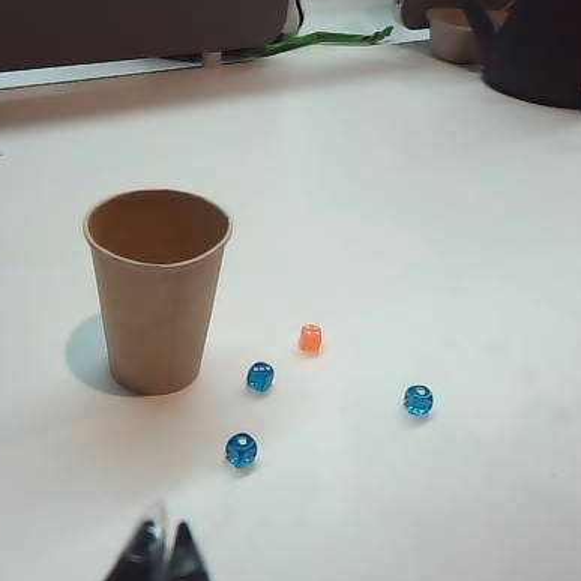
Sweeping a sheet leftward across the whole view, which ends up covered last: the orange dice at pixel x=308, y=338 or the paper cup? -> The paper cup
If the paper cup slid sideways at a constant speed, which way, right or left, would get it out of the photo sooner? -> Left
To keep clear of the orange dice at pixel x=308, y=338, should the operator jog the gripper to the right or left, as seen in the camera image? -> Left
